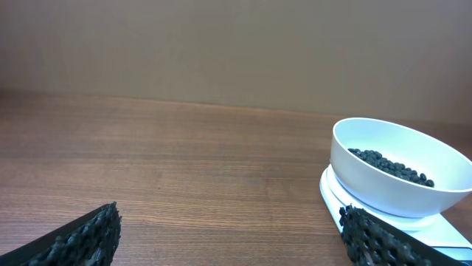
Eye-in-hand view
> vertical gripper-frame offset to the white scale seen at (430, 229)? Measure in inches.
down 6.5 in
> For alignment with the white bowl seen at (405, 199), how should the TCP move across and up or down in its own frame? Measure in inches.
right 7.1 in and down 4.0 in
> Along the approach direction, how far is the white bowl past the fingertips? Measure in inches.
5.0 in
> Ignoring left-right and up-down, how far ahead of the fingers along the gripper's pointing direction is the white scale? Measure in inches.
5.6 in
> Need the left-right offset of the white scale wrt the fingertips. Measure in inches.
right 9.5 in
